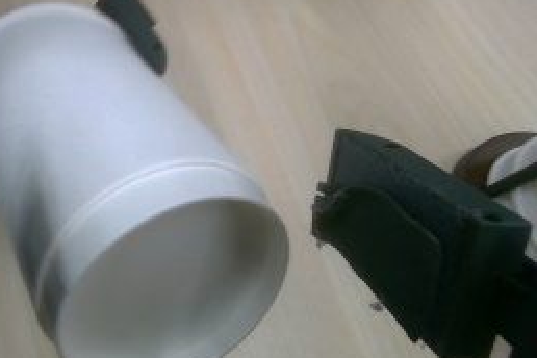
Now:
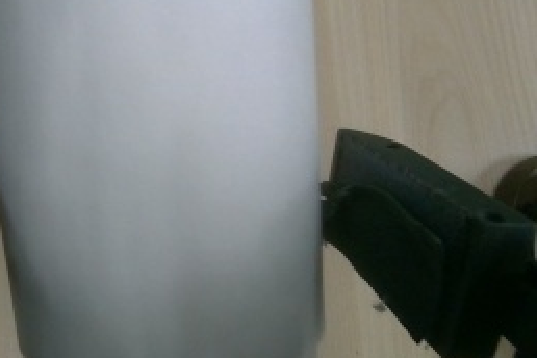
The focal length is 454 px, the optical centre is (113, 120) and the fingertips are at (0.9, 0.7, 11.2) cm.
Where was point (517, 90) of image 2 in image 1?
[436, 97]
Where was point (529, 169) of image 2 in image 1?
[468, 162]
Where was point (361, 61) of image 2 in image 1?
[286, 112]
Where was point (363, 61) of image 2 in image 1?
[288, 112]
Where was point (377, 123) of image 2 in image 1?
[311, 150]
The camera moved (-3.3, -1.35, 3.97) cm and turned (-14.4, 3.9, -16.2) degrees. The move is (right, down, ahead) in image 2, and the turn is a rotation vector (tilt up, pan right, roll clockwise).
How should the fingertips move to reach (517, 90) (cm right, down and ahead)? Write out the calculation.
Match in image 1: (436, 97)
Lens distortion: small
Corrected for the turn = (436, 97) rotated by (14.4, -3.9, 16.2) degrees = (407, 71)
Shift in x = 407 - 517 = -110 px
Pixels from centre = 407 - 113 = 294 px
Depth = (focal length * move right - pixels from centre * move ahead) / shift = (454 * (-3.3) - 294 * 3.97) / (-110) = (-1498.2 - 1167.18) / (-110) = -2665.38 / (-110) = 24.2 cm
Right of the camera ≈ 21.7 cm
Down from the camera ≈ -1.6 cm
From the fingertips = (right, down, depth) - fingertips = (21.7, -1.6, 24.2) - (0.9, 0.7, 11.2) = (20.8, -2.3, 13.0) cm
Between the fingers? no
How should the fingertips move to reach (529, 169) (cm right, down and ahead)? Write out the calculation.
Match in image 1: (468, 162)
Lens distortion: small
Corrected for the turn = (468, 162) rotated by (14.4, -3.9, 16.2) degrees = (407, 137)
Shift in x = 407 - 529 = -122 px
Pixels from centre = 407 - 113 = 294 px
Depth = (focal length * move right - pixels from centre * move ahead) / shift = (454 * (-3.3) - 294 * 3.97) / (-122) = (-1498.2 - 1167.18) / (-122) = -2665.38 / (-122) = 21.8 cm
Right of the camera ≈ 20.2 cm
Down from the camera ≈ 2.4 cm
From the fingertips = (right, down, depth) - fingertips = (20.2, 2.4, 21.8) - (0.9, 0.7, 11.2) = (19.3, 1.7, 10.6) cm
Between the fingers? no
